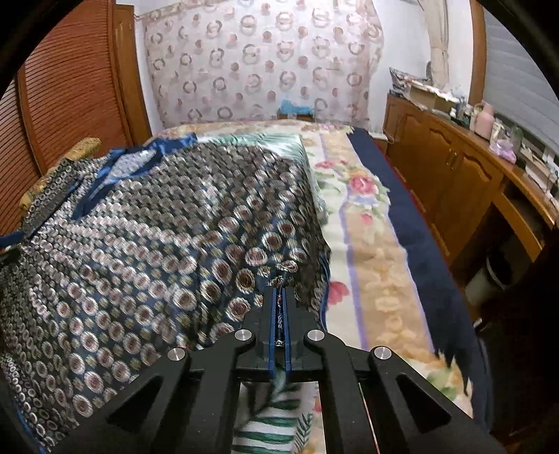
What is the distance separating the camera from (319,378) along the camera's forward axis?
6.4 centimetres

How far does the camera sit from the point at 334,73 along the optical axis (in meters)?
1.523

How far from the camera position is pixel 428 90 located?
1011 mm

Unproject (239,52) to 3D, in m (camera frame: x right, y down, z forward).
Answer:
(-0.376, -1.638, 1.410)

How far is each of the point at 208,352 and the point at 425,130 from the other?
5.422 ft

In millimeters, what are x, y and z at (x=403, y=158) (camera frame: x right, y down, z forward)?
(969, -649, 1509)

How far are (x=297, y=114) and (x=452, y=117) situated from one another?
1.253 meters

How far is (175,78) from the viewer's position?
1519mm

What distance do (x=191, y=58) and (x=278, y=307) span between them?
7.523ft

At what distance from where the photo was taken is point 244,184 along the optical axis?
23.4cm

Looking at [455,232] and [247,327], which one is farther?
[455,232]

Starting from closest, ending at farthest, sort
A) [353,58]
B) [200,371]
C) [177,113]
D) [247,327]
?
[200,371] < [247,327] < [353,58] < [177,113]

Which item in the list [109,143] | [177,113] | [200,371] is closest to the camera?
[200,371]

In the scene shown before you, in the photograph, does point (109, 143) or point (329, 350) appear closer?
point (329, 350)

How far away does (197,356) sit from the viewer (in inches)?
2.56

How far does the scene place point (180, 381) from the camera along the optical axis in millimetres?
51

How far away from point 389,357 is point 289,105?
2104 millimetres

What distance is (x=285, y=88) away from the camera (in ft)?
5.428

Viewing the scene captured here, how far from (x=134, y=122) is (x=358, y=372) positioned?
1.805 meters

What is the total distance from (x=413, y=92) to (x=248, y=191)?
1761 millimetres

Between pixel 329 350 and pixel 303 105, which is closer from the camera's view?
pixel 329 350

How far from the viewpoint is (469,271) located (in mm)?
1027

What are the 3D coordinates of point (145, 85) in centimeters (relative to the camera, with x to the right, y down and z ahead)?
(-135.9, -153.8, 149.7)
